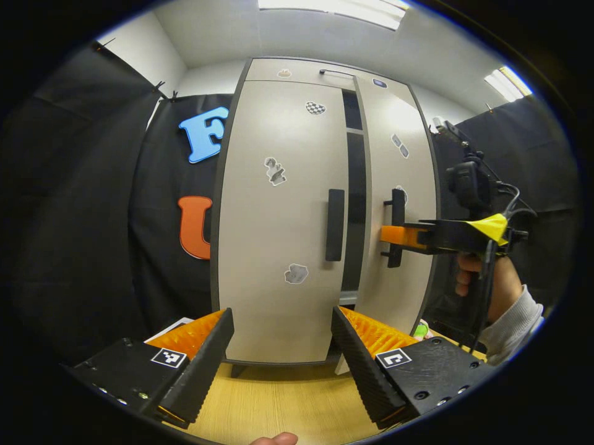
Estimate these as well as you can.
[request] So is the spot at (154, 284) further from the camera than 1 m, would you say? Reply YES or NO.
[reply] NO
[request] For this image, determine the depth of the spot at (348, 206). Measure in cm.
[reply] Depth: 36.8 cm.
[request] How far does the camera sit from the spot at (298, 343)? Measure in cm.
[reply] Around 37.0 cm.
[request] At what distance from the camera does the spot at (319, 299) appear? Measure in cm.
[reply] Around 36.6 cm.
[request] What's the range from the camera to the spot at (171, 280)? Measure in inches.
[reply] Somewhere near 24.9 in.
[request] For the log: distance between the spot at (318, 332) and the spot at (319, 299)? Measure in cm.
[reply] It comes to 10.2 cm.
